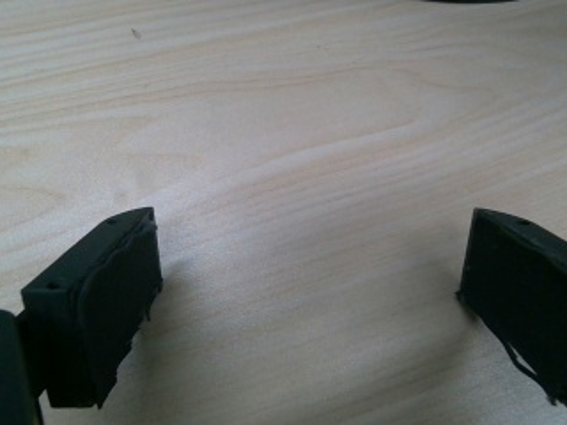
need distance the surface at (341, 303) to the surface at (401, 101)
A. 0.053 metres
B. 0.034 metres
C. 0.080 metres
D. 0.022 metres
C.
How far is the surface at (248, 301) to the surface at (403, 335)?
A. 0.065 metres
B. 0.099 metres
C. 0.043 metres
C.
distance from the surface at (279, 245) to the surface at (316, 277)?
0.014 metres
What depth does the camera see the surface at (491, 372) at?
A. 0.214 metres
B. 0.047 metres
C. 0.100 metres
C.
Please report the distance between the lens and the surface at (403, 335).
A. 0.161 metres
B. 0.104 metres
B.
So how far away from us is the surface at (341, 303) in this picture?
A. 0.107 metres
B. 0.205 metres
C. 0.056 metres
D. 0.394 metres
A.
Is the surface at (316, 277) nearer than 0.2 metres to the camera or not?
A. Yes
B. No
A.
Find the depth of the surface at (248, 301).
A. 0.107 metres
B. 0.050 metres
A.
